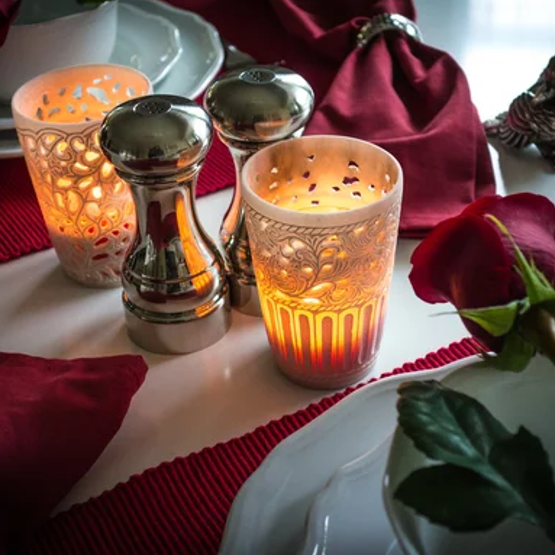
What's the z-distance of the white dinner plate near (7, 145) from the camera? 83.6 centimetres.
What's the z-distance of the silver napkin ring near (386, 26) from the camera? 92.2 centimetres.
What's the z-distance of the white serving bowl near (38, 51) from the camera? 84.8 centimetres.
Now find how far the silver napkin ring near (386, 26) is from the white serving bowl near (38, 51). 23.5 centimetres.
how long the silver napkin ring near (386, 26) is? 4.0 centimetres.
